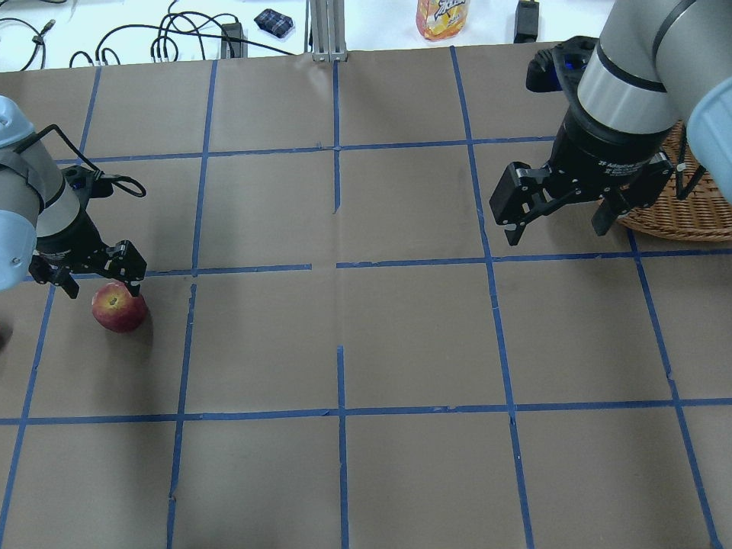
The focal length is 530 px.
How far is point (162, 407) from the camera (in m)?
0.803
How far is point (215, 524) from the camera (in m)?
0.736
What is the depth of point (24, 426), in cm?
80.2
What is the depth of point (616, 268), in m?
0.859
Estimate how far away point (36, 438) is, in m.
0.797
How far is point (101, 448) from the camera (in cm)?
77.9
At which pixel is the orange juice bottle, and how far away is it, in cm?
(435, 18), 114.6 cm
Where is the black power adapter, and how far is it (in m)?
(525, 18), 1.158 m
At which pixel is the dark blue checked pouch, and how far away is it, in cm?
(277, 24), 120.8 cm
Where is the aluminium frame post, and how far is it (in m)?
(326, 17), 0.975 m
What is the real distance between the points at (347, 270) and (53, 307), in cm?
48.8
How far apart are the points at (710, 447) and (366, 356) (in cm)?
49.2
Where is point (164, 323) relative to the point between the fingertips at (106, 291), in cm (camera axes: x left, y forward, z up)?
-6.1, 8.0, -5.4
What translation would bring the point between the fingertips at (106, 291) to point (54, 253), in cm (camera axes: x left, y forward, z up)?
0.7, -13.5, 5.1
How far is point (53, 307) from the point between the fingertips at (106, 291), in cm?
16.2
